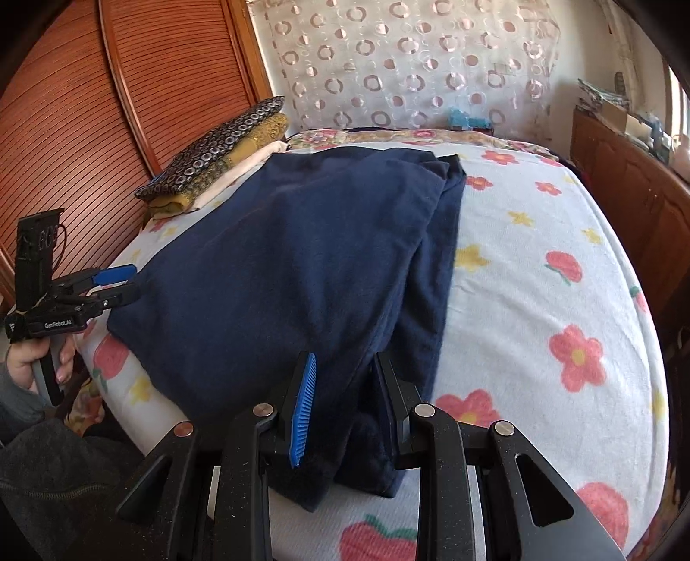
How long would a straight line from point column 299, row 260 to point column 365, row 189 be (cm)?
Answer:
The distance is about 9.0 cm.
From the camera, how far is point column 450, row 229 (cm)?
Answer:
The depth is 19.1 cm.
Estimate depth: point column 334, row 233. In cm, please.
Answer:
Roughly 18.3 cm.
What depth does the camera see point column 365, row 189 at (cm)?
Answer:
Estimated at 21.1 cm.
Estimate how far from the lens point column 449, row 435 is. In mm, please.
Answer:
Depth: 63 mm.
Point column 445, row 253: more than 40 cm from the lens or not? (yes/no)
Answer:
no
